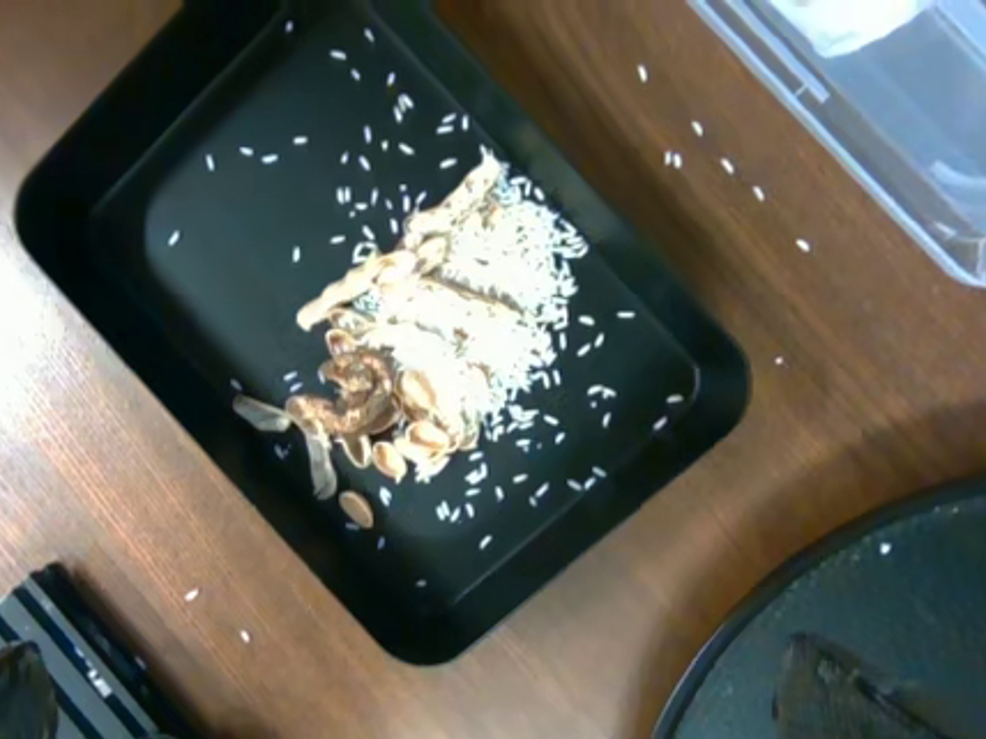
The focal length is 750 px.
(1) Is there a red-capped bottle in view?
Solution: no
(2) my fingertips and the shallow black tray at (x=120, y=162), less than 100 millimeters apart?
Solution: no
